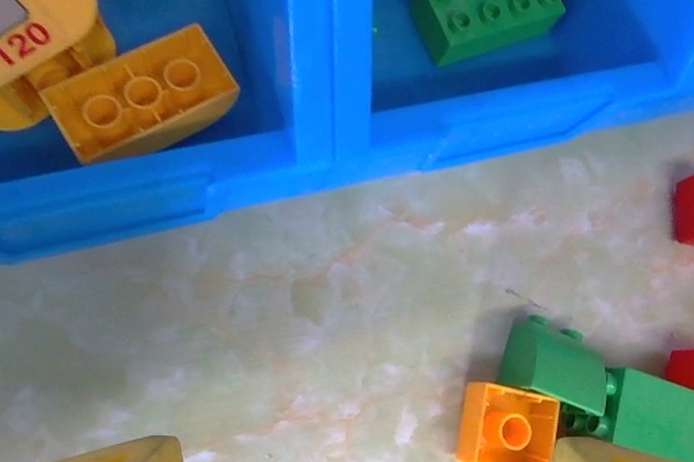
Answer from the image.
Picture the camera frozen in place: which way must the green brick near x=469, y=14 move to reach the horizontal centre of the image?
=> Left
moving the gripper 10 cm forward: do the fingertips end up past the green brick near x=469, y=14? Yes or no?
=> No
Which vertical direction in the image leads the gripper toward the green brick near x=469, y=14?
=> Up
